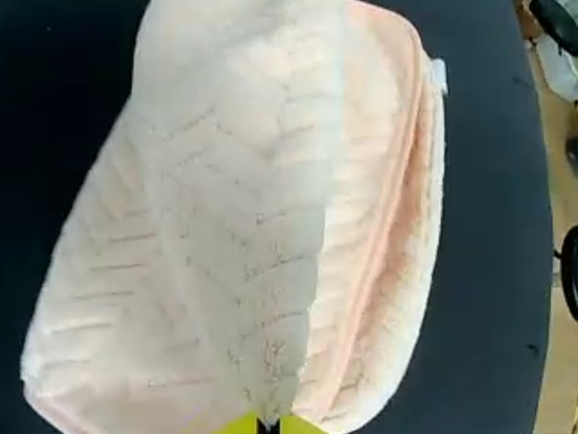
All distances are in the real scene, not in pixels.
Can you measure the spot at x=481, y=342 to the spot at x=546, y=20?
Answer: Straight line: 126.6 cm.
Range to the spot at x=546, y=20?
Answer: It's roughly 93.9 cm from the lens.
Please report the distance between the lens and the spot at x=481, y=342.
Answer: 24.8 cm, roughly.
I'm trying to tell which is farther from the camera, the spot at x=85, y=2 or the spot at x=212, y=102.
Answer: The spot at x=85, y=2, it's more distant.
